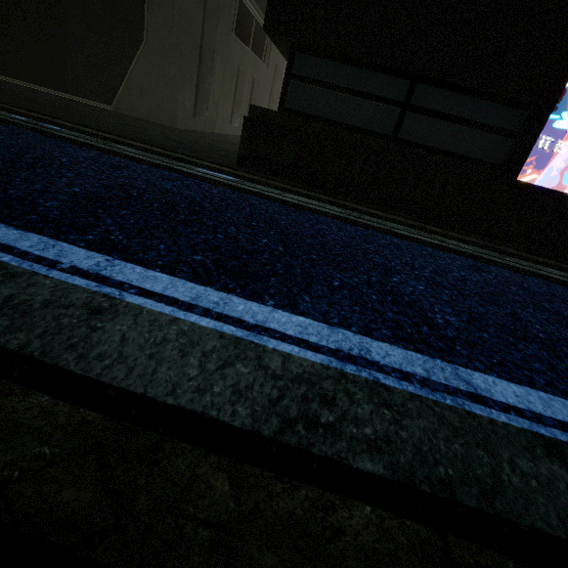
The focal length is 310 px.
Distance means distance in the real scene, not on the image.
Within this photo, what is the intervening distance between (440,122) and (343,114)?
1.55m

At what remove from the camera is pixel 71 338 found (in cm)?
113

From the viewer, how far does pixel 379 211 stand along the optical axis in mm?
5010

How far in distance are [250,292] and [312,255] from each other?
2.94ft

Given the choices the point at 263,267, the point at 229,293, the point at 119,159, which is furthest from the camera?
the point at 119,159

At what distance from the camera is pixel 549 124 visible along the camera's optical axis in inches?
171

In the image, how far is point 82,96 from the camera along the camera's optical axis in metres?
9.98

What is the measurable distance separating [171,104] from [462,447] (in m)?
11.1

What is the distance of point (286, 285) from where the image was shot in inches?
73.5

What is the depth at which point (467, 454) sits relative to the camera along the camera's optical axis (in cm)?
106

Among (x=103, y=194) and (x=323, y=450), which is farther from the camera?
(x=103, y=194)

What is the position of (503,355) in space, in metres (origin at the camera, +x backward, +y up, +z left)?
(-1.73, -0.40, -1.23)

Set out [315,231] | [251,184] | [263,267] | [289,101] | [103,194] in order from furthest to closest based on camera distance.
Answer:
[289,101] → [251,184] → [315,231] → [103,194] → [263,267]

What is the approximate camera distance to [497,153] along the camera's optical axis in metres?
4.92

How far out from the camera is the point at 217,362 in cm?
117

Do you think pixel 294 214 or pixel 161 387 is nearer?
pixel 161 387

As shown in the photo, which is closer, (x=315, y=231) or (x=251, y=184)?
(x=315, y=231)

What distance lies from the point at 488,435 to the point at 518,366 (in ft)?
2.38

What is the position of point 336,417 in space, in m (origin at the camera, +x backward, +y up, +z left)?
(-1.08, -0.46, -0.18)

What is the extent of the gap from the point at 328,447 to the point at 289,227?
89.9 inches

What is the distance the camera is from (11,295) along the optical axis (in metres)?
1.24

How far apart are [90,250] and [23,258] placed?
280 mm

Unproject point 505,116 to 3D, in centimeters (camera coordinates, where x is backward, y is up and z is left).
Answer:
(-470, 259, -343)
